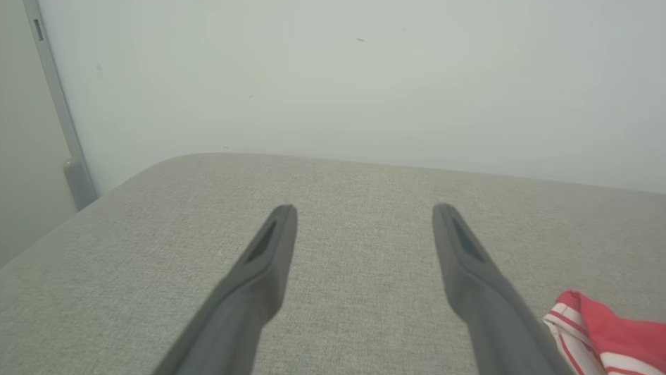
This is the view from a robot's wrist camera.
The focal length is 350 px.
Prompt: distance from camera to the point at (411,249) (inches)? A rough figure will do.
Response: approximately 13 inches

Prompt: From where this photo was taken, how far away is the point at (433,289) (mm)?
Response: approximately 278 millimetres

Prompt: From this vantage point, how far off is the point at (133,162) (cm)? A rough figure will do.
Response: approximately 83 centimetres

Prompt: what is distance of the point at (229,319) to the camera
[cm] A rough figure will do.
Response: approximately 7 centimetres

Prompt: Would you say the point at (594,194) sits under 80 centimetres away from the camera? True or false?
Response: true

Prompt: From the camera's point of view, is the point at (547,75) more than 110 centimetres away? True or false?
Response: false

